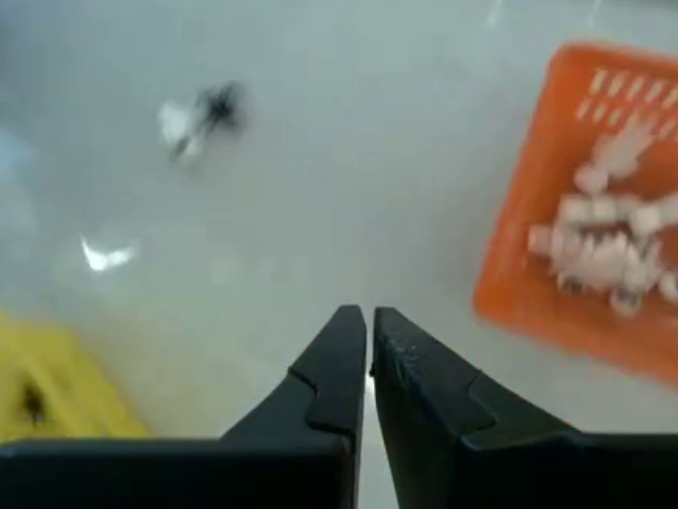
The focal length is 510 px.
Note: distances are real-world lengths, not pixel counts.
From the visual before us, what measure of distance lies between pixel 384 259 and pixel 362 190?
0.125ft

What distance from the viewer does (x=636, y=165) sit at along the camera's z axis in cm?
22.7

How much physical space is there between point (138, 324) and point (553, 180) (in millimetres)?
238

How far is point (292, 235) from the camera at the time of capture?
0.907ft

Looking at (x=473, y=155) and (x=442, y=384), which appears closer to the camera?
(x=442, y=384)

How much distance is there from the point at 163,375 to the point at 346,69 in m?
0.20

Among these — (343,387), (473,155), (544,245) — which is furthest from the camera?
(473,155)

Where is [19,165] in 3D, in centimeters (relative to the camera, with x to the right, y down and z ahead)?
(-20.9, -5.8, 32.6)

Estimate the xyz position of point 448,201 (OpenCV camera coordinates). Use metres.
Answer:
(0.055, -0.027, 0.257)

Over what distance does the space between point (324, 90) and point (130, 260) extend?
151mm

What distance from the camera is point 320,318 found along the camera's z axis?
27.0 cm

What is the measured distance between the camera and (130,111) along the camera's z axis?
30.6 cm

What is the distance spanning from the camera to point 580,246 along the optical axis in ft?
0.75

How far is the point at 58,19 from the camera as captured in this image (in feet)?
1.07

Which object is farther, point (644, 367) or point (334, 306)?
point (334, 306)

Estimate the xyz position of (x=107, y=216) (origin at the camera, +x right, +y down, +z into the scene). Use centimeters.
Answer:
(-14.1, -2.3, 30.6)

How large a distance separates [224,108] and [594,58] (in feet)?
0.61

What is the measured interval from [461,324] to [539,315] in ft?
0.12

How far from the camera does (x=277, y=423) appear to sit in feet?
0.20

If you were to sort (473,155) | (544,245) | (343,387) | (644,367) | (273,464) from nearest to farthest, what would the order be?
1. (273,464)
2. (343,387)
3. (644,367)
4. (544,245)
5. (473,155)

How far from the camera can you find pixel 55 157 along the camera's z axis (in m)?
0.32

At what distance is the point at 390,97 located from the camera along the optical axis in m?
0.27
